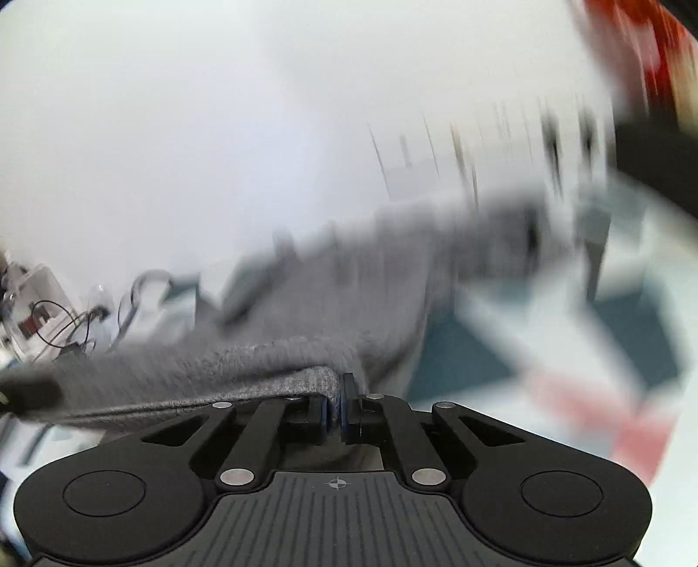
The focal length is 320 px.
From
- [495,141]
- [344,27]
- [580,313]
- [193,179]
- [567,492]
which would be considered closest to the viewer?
[567,492]

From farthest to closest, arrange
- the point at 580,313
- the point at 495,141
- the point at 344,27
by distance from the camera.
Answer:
1. the point at 495,141
2. the point at 344,27
3. the point at 580,313

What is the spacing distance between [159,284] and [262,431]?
26.56 inches

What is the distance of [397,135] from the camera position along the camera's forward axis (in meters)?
0.461

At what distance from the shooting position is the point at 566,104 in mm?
375

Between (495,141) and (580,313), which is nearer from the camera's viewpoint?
(580,313)

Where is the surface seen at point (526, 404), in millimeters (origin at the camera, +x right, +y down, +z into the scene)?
(136, 73, 193)

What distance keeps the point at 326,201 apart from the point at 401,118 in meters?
0.190

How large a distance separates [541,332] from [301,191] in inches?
16.93

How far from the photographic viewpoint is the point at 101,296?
659 mm

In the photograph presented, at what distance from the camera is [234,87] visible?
1.419ft

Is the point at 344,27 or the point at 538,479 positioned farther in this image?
the point at 344,27

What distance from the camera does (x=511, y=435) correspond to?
0.068 meters

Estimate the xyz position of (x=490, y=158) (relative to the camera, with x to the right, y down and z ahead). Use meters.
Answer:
(0.259, -0.237, 0.457)

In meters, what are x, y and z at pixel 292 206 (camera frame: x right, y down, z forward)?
(-0.073, -0.165, 0.543)

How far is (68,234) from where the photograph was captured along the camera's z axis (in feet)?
1.939

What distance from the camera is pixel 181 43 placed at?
0.378m

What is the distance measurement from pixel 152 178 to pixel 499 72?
2.123ft

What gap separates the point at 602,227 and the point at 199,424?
49.2 centimetres

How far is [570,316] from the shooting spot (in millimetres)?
238

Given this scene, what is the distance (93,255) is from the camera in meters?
0.618

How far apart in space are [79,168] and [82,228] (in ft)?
0.492
